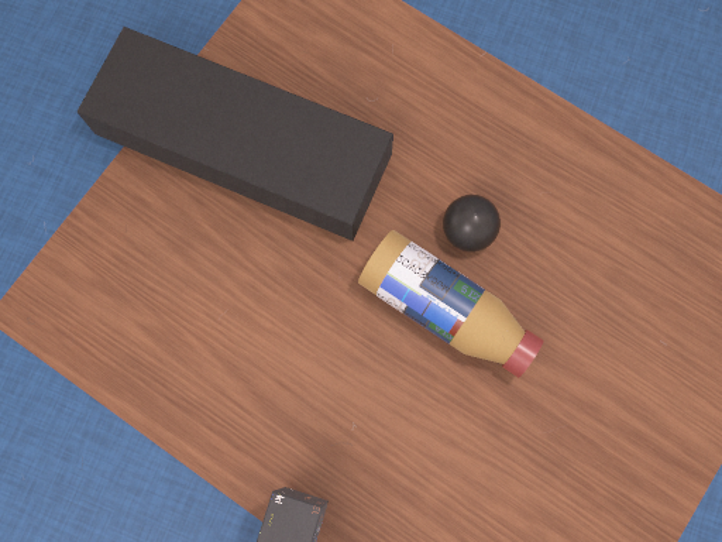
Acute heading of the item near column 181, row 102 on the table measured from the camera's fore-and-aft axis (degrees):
66 deg
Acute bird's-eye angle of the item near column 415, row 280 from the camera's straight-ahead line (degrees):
55 deg
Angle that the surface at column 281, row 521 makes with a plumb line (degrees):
90 deg
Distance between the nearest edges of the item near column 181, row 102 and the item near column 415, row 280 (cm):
2 centimeters
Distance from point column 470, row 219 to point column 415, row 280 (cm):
6 centimeters
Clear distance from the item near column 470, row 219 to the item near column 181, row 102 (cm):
5 centimeters
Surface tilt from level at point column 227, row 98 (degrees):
0 deg
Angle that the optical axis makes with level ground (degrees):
77 deg
